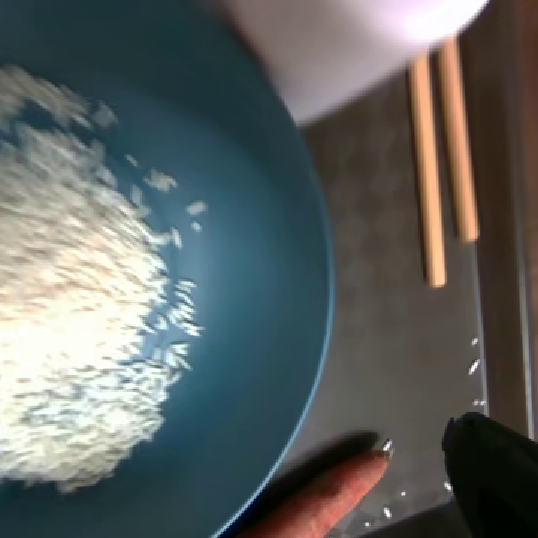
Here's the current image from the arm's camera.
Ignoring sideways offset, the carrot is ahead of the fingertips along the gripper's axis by 66 mm.
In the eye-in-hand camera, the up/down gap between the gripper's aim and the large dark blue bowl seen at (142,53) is 67 mm up.
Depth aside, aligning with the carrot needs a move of 33 mm right and 109 mm down.
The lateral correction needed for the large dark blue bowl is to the left.
